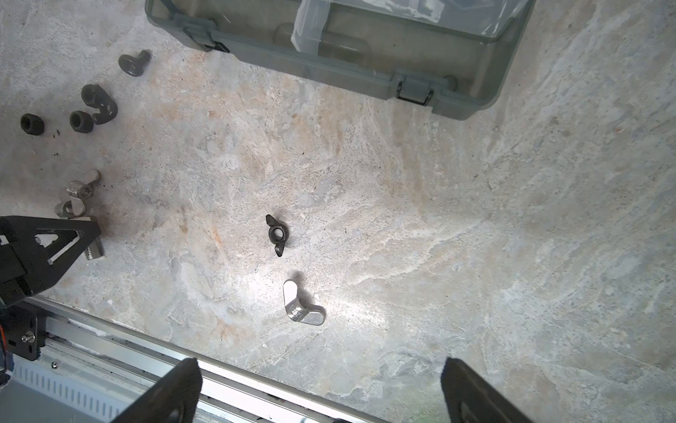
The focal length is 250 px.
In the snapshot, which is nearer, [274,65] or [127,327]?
[274,65]

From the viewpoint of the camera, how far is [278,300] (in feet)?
0.849

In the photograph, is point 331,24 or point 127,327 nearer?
point 331,24

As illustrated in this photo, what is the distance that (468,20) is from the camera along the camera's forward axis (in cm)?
21.2

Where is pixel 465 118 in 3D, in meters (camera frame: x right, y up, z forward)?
(0.105, 0.070, 0.221)

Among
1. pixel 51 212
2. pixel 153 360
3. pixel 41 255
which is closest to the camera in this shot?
pixel 41 255

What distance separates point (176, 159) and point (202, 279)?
0.131 metres

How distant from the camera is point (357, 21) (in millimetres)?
240

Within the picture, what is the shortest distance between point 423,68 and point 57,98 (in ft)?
1.408

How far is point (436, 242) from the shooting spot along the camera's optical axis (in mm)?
235

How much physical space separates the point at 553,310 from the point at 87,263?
1.699 feet

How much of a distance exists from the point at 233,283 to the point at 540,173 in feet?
1.008

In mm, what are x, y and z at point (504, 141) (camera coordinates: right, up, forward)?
(139, 54, 226)

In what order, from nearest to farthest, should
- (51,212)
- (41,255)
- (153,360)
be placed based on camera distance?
(41,255) → (153,360) → (51,212)

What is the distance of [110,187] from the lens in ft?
0.941

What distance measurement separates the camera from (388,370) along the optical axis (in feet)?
0.797

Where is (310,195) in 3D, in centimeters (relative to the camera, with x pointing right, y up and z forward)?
(-3.0, 1.3, 25.1)

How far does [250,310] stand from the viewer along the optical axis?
264mm

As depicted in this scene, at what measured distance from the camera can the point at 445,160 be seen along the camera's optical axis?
233 millimetres

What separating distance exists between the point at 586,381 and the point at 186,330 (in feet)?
1.311

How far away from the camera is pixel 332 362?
251 millimetres

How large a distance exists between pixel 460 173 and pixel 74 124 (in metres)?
0.429

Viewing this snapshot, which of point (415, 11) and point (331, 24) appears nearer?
point (415, 11)
